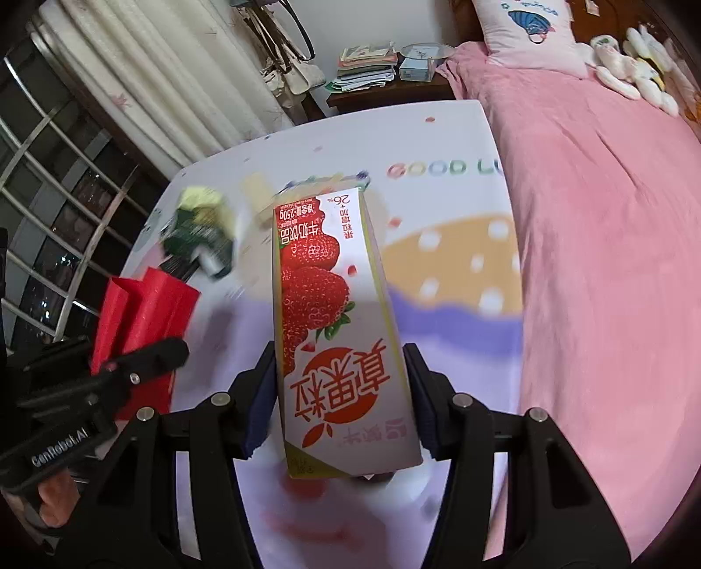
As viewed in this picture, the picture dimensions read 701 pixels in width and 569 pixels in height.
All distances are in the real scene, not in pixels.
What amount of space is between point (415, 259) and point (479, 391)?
0.111 meters

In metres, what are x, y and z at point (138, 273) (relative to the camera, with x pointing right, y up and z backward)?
(-0.381, 0.005, -0.390)

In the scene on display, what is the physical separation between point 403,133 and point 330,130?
121 millimetres

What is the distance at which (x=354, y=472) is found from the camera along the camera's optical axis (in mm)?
75

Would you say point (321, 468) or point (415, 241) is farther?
point (415, 241)

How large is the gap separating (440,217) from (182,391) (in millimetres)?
305

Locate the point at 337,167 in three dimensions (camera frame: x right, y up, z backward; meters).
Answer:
(-0.009, 0.129, -0.302)

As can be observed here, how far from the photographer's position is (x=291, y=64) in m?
0.734

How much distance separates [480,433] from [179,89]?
833 millimetres

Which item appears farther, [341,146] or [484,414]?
[341,146]

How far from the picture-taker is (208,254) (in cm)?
25.4

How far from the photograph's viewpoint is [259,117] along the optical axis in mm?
733

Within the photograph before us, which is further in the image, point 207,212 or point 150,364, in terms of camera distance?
point 207,212

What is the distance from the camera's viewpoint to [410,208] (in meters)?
0.235

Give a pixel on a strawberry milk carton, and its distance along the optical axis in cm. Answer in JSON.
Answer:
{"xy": [338, 333], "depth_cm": 10.4}

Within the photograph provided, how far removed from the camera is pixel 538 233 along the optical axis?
1.050 feet

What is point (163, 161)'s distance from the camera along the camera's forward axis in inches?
23.07

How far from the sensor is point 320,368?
0.324ft
